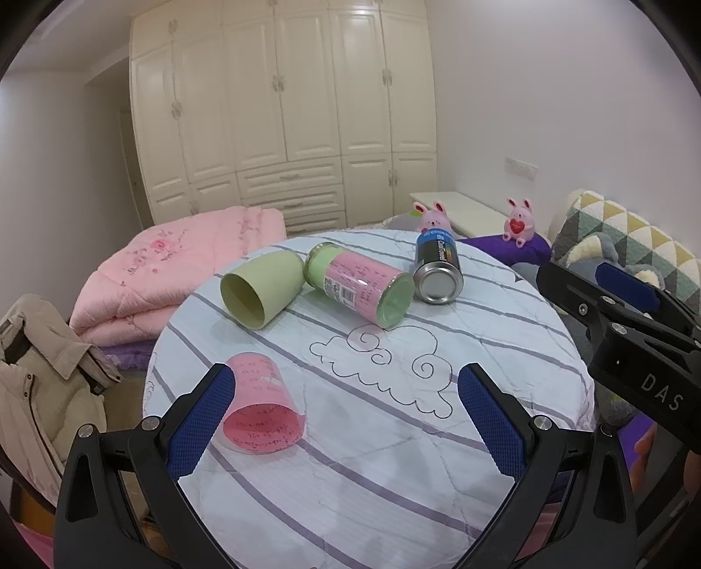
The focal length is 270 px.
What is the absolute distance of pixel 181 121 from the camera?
143.8cm

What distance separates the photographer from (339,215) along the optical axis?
209.3cm

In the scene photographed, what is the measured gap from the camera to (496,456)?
2.68 inches

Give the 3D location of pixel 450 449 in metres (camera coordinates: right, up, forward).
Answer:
(0.083, -0.126, 0.172)

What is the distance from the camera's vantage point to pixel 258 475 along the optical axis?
0.163m

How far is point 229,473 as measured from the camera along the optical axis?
16.2 cm

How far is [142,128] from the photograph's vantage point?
4.471 feet

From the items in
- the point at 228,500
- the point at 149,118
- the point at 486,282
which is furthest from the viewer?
the point at 149,118

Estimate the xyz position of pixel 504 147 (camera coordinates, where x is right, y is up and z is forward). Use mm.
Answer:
(891, 782, 1155)

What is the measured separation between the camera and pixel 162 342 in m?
0.304

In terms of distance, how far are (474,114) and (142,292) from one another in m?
1.965

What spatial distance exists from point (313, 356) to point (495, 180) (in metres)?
1.570

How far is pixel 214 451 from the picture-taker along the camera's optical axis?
178mm

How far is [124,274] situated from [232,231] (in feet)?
1.744

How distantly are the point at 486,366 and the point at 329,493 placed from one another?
0.189 meters

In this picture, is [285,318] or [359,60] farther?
[359,60]

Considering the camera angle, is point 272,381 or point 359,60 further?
point 359,60

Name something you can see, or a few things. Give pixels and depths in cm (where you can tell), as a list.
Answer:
- green cup [260,290]: 28.8 cm
- round table [373,472]: 16.5 cm
- pink cup [262,409]
